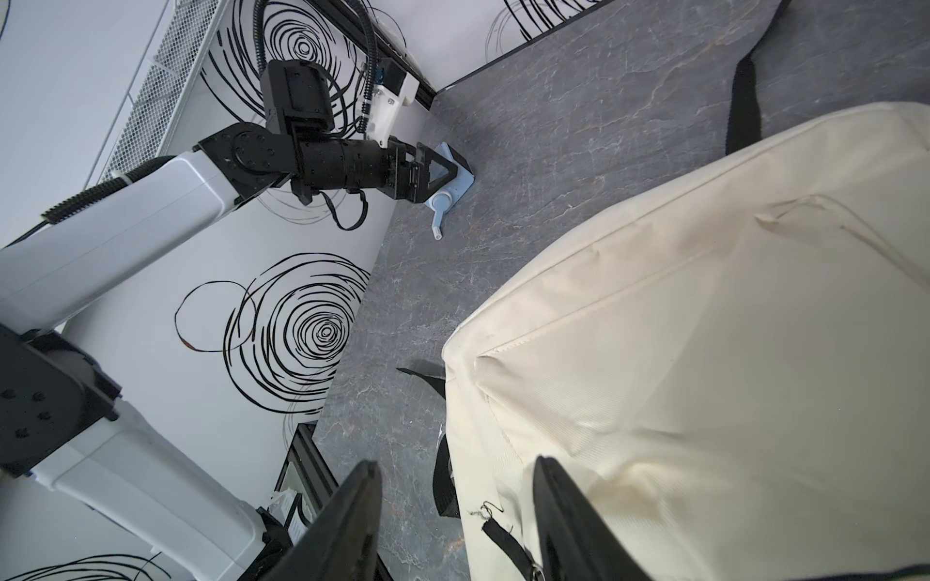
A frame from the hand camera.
[request] The boxy light blue crank sharpener at 460,179 — how far ahead of the fingertips along the approach axis, in cm?
[reply] 45 centimetres.
